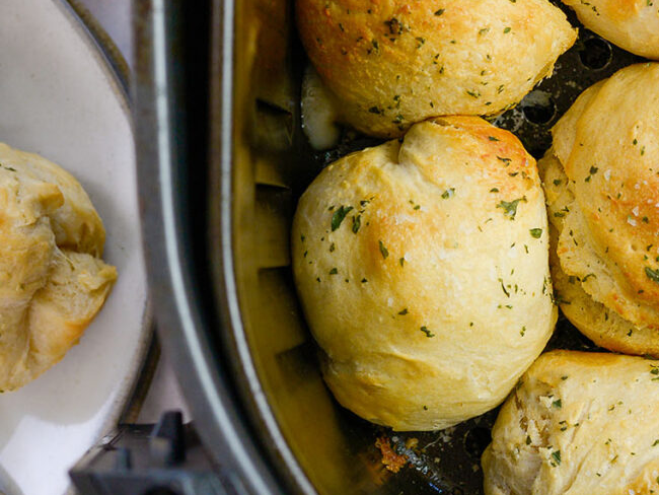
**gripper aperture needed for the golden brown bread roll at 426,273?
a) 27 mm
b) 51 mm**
b)

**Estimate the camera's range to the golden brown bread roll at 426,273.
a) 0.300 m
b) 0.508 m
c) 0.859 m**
a)

